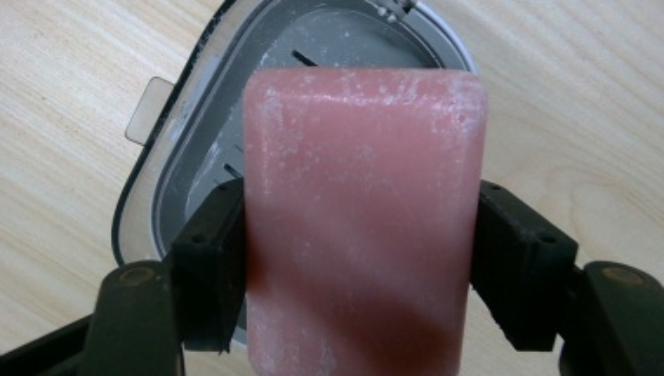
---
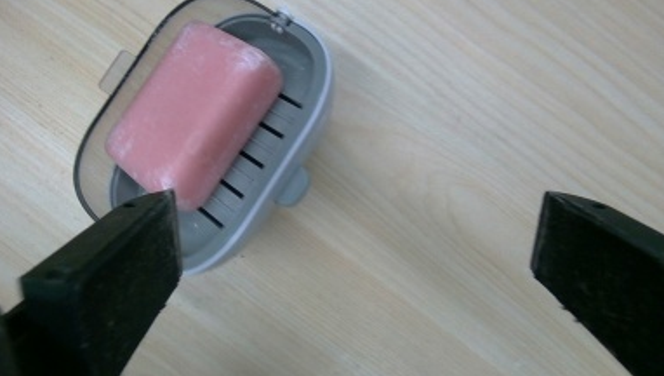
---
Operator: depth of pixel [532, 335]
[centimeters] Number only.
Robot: 22.8
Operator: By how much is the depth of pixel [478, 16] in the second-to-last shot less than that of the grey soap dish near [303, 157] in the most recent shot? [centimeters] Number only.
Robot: 3.9
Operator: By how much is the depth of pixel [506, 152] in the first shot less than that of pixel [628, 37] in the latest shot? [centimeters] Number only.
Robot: 6.7
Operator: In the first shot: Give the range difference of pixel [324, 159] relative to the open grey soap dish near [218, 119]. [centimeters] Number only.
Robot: -6.6
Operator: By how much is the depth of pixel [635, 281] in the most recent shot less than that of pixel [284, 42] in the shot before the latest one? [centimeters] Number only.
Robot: 6.2
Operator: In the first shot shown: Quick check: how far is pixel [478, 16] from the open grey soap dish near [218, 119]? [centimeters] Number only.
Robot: 10.9
